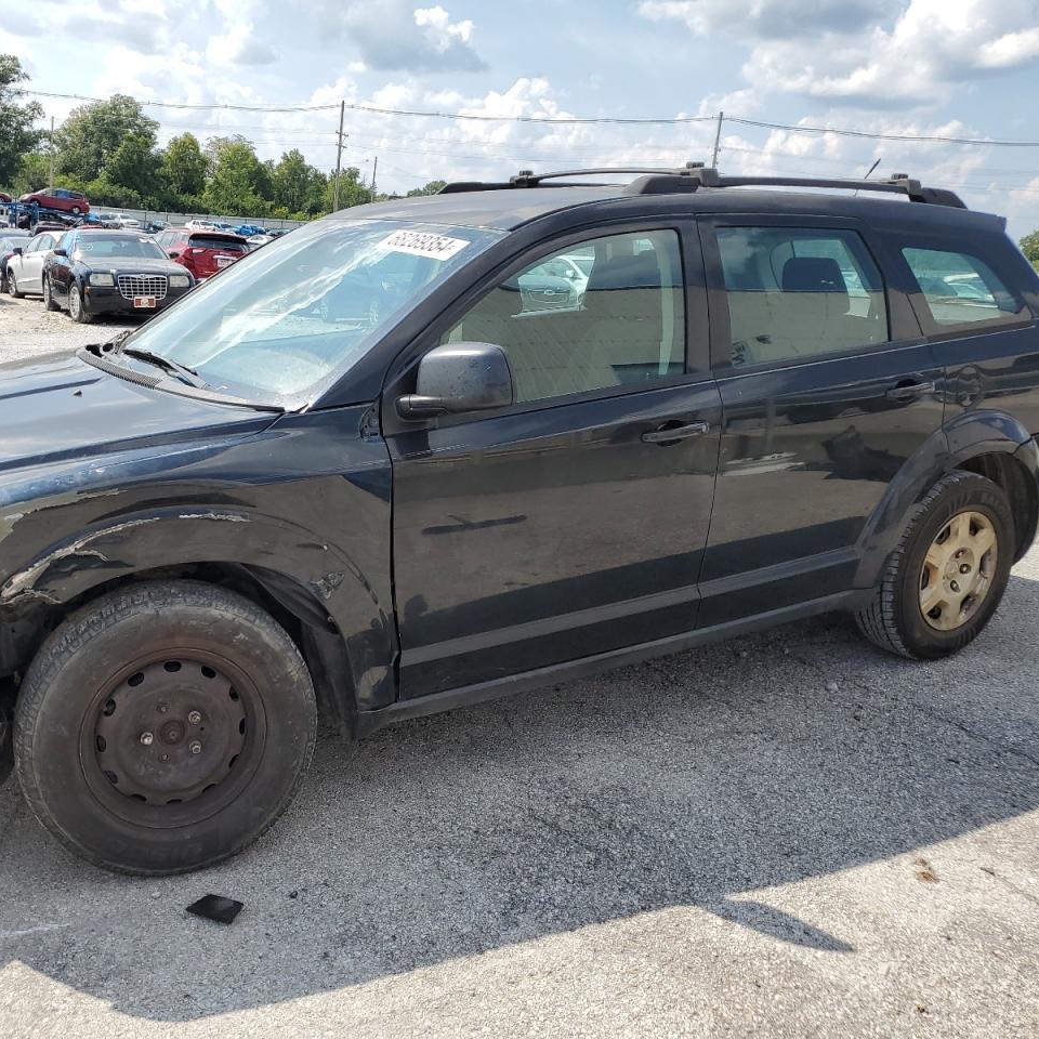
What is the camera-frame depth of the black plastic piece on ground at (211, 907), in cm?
285.2
